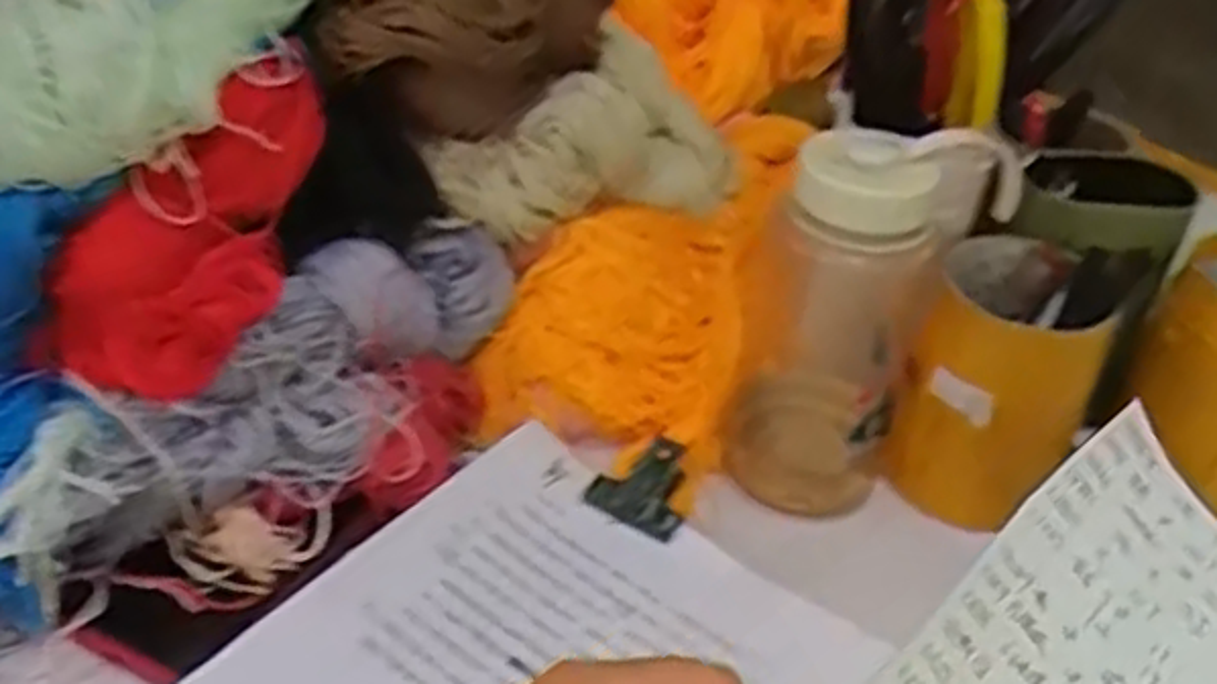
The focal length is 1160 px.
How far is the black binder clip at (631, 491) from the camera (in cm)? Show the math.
Edges: (661, 436), (661, 541)
Actual size: about 5.0 cm
Size in the image = 541 - 436 = 105 px
Depth = focal length * actual size / size in the image = 1160 * 5.0 / 105 = 55.2 cm
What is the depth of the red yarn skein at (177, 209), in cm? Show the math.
Edges: (301, 46), (37, 361)
Actual size: about 17.9 cm
Size in the image = sqrt((301 - 37)^2 + (361 - 46)^2) = 411 px
Depth = focal length * actual size / size in the image = 1160 * 17.9 / 411 = 50.5 cm
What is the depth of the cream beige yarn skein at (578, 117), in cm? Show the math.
Edges: (452, 212), (666, 72)
Actual size: about 14.0 cm
Size in the image = sqrt((666 - 452)^2 + (212 - 72)^2) = 256 px
Depth = focal length * actual size / size in the image = 1160 * 14.0 / 256 = 63.4 cm
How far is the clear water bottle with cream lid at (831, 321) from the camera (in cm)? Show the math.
Edges: (883, 133), (774, 509)
Actual size: about 18.6 cm
Size in the image = sqrt((883 - 774)^2 + (509 - 133)^2) = 391 px
Depth = focal length * actual size / size in the image = 1160 * 18.6 / 391 = 55.2 cm
